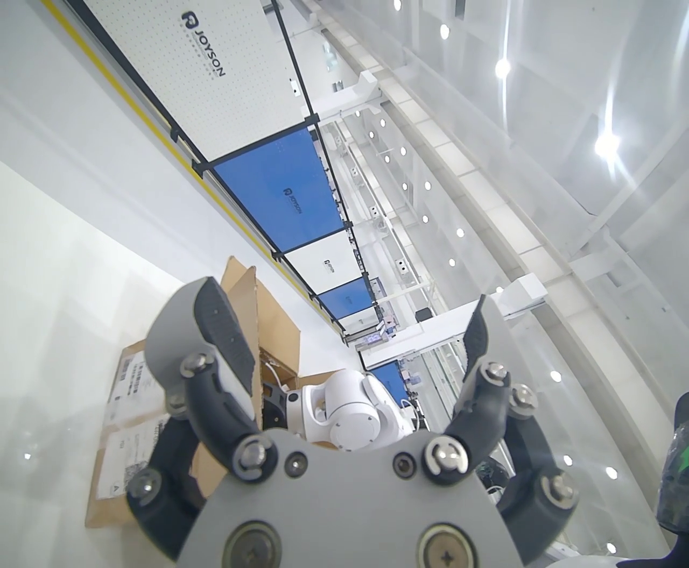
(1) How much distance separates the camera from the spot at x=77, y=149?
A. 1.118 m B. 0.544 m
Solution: A
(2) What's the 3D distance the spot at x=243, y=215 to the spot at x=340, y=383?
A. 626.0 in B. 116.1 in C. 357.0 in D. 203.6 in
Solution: B
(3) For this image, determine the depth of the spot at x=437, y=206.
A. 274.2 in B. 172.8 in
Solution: A
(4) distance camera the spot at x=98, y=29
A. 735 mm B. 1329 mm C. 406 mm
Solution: B
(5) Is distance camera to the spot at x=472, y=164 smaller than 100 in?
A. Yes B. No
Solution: B
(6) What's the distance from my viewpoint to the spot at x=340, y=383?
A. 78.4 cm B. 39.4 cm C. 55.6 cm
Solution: B
